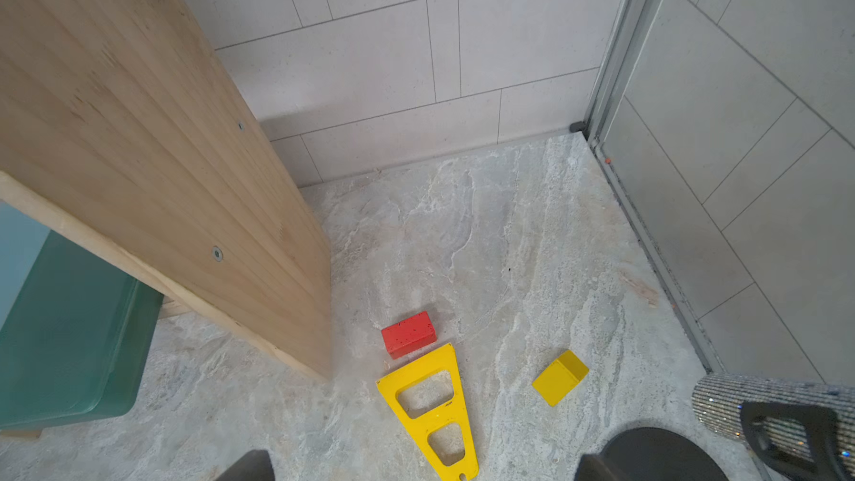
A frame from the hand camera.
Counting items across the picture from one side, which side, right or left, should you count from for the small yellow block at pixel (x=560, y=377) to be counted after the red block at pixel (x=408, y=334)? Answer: left
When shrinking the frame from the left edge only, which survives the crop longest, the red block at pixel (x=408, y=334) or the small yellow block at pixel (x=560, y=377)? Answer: the small yellow block
